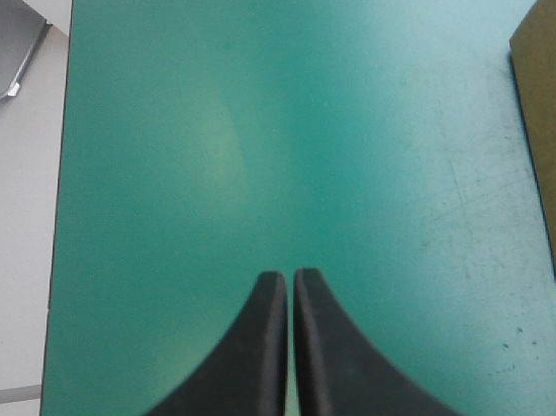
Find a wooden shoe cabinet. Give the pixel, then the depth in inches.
There isn't a wooden shoe cabinet in this view.
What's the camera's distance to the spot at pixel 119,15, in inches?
18 inches
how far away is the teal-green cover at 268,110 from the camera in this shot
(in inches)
15 inches
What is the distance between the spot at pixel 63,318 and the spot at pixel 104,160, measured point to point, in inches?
5 inches
